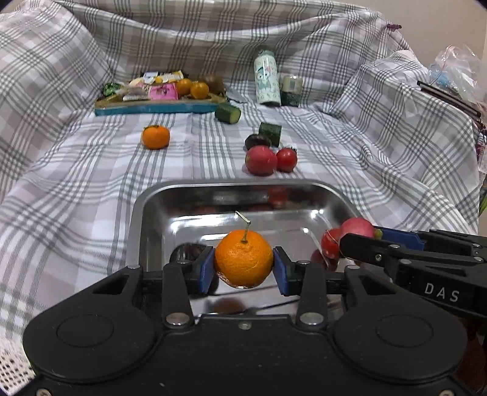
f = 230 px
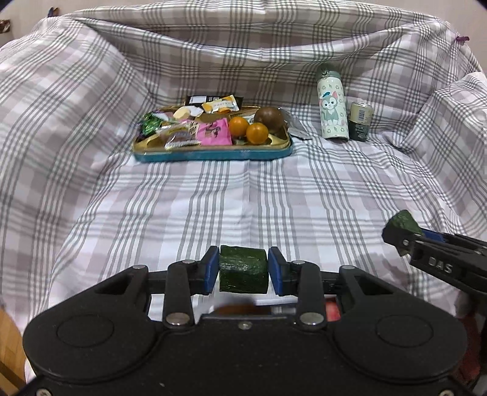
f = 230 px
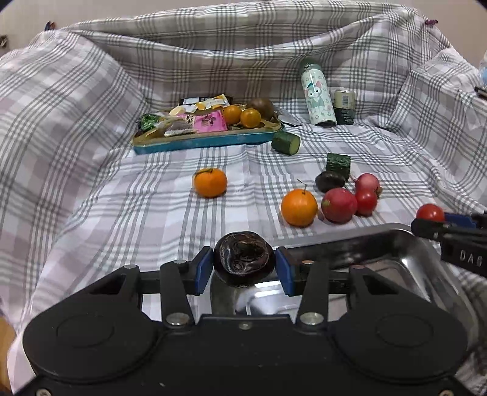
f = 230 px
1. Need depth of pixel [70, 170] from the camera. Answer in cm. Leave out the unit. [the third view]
29.0
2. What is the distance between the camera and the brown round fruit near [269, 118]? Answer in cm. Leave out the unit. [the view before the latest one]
41.2
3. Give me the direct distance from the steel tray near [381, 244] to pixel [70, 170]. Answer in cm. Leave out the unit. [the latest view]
45.5
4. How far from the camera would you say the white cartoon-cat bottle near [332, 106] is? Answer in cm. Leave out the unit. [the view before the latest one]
45.7
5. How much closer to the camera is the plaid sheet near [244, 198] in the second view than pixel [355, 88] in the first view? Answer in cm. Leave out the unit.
22.5
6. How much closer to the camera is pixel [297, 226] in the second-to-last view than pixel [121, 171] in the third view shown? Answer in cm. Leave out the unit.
4.7
